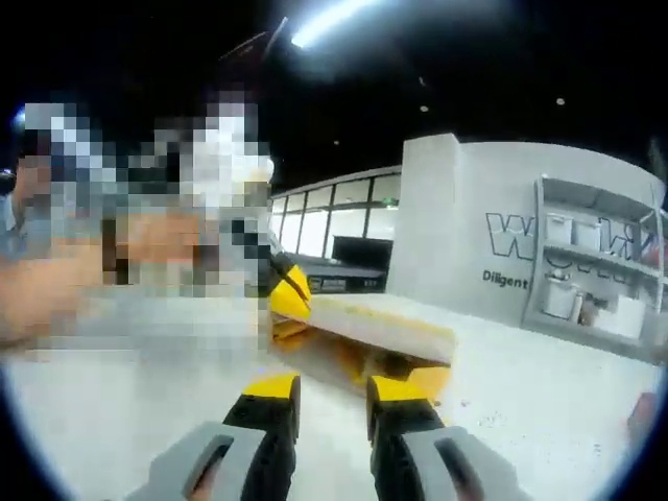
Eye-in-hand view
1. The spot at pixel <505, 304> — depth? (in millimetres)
1837 millimetres
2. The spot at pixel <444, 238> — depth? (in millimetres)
2368 millimetres
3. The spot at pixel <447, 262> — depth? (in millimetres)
2357 millimetres
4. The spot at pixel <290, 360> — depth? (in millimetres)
243 millimetres
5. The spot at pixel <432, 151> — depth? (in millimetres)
2371 millimetres
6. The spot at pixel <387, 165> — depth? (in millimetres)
3189 millimetres
